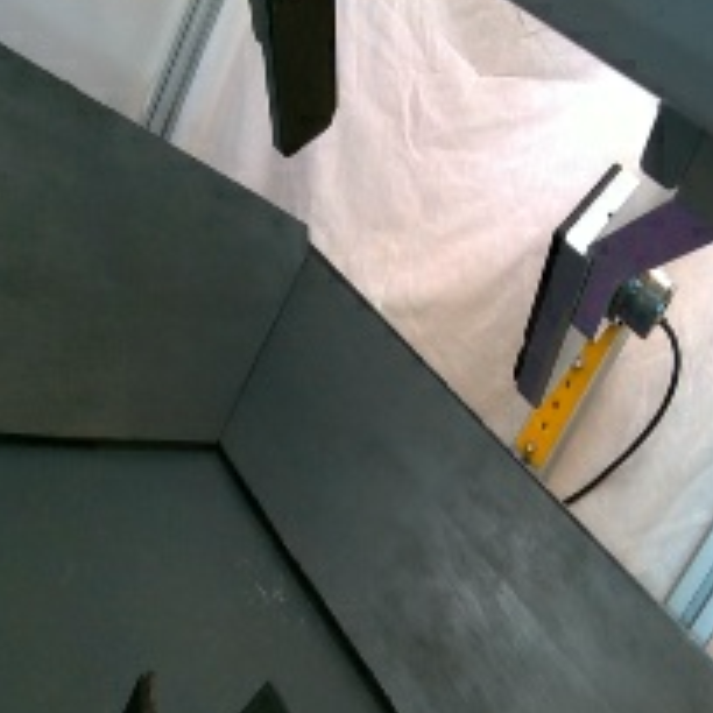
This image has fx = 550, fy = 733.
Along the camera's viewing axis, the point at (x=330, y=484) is 0.494 meters out.
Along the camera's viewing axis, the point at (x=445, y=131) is 0.719 meters out.
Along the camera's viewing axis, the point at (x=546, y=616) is 0.430 meters out.
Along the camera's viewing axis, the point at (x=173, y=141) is 0.971 meters out.
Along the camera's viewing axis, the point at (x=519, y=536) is 0.465 meters out.
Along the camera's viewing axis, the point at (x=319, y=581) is 0.448 meters out.
